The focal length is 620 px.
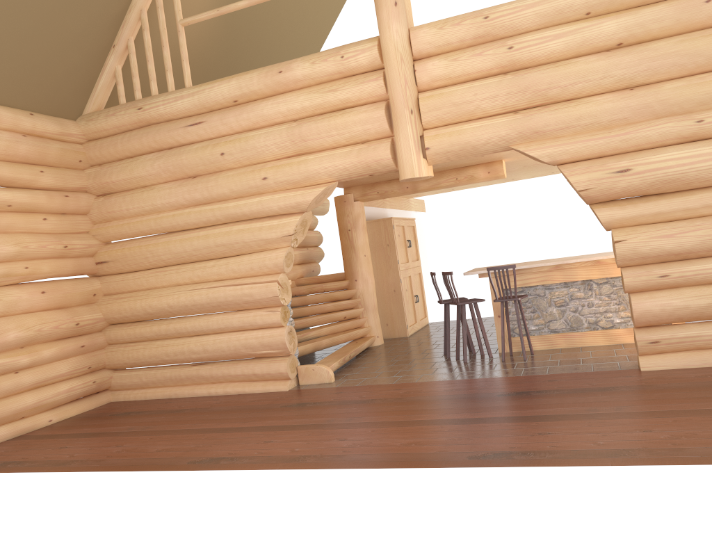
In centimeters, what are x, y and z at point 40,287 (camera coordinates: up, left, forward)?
(-29, 444, 868)

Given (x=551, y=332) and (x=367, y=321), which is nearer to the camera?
(x=551, y=332)

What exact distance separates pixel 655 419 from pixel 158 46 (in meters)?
9.08

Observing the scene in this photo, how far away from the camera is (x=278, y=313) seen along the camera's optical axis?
8.57 meters

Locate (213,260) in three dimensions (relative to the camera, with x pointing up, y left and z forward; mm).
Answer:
(97, 2104, 9079)

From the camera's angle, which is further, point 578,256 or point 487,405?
point 578,256

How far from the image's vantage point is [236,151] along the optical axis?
8630 millimetres

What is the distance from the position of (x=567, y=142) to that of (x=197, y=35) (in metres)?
6.87

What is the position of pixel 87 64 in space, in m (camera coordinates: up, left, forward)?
(3.02, 3.99, 9.18)

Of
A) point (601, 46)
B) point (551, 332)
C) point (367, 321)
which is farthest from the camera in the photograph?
point (367, 321)

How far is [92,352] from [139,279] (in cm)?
132

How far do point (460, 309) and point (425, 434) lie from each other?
3674 millimetres

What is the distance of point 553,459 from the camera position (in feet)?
15.2

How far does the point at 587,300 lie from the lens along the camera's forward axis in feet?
29.0

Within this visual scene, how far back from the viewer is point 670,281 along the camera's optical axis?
6.88 metres

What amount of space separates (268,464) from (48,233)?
18.0 ft

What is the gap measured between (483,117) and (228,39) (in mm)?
6100

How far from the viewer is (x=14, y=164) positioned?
8395 millimetres

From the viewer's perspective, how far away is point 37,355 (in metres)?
8.39

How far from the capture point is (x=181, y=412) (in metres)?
8.08

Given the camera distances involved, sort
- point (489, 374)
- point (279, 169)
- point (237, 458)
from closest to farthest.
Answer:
point (237, 458), point (489, 374), point (279, 169)

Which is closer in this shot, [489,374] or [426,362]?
[489,374]

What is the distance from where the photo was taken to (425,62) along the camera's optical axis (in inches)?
305
